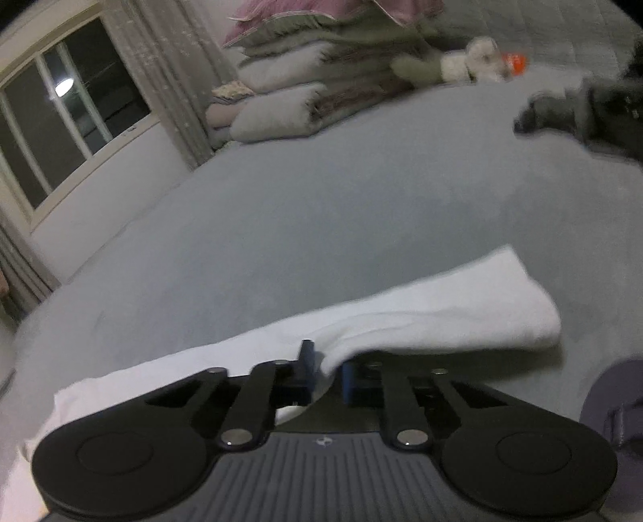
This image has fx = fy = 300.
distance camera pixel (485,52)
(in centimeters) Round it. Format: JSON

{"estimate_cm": 54}

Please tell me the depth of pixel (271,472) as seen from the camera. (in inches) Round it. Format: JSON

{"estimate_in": 2}

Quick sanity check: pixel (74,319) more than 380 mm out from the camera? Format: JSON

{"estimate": true}

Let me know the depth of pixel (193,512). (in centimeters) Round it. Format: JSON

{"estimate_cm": 3}

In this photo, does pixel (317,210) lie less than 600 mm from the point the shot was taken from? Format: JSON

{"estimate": true}

